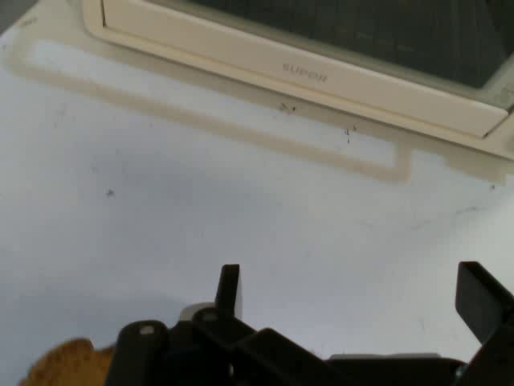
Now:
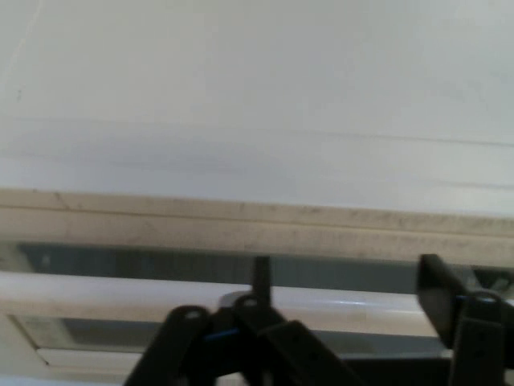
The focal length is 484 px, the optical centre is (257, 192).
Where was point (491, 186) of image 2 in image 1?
out of view
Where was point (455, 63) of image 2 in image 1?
out of view
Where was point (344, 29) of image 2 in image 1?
out of view
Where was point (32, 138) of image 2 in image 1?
out of view
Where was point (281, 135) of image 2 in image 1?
out of view
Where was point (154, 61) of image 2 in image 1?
out of view
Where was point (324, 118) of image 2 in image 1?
out of view
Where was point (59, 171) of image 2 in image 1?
out of view
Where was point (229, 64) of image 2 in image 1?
out of view
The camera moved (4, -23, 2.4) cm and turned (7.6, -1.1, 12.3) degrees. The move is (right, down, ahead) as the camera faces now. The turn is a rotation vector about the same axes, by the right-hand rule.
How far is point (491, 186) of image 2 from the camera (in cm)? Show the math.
In image 1: out of view, so can't triangulate
Depth ~ 28.4 cm
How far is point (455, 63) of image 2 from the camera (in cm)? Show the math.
In image 1: out of view, so can't triangulate
Depth ~ 35.7 cm
